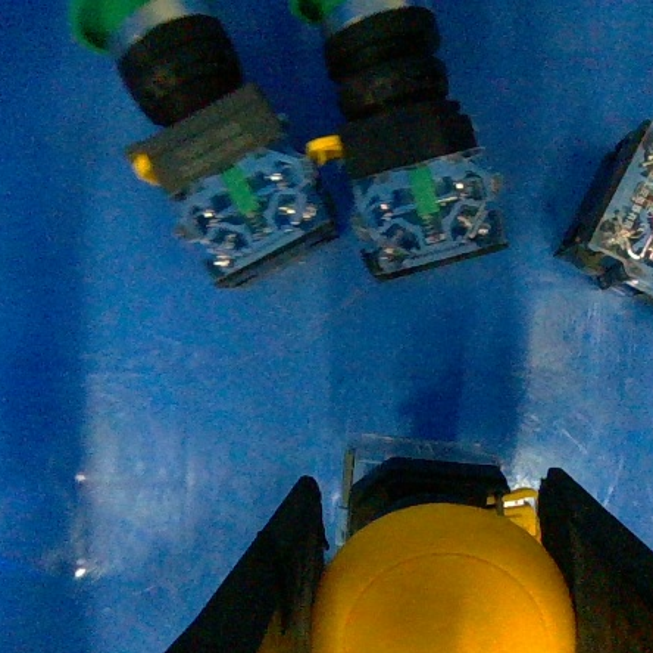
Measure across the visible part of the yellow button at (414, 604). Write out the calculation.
Real size: about 3.5 cm
Endpoints: (316, 604), (569, 604)
Size in pixels = 569 - 316 = 253 px
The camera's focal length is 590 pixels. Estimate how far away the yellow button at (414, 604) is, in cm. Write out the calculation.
Depth = focal length * real size / size in pixels = 590 * 3.5 / 253 = 8.2 cm
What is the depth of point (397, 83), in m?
0.14
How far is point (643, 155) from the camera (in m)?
0.14
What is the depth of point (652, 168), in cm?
13.9
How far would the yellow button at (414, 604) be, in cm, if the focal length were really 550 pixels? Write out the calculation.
Depth = focal length * real size / size in pixels = 550 * 3.5 / 253 = 7.6 cm
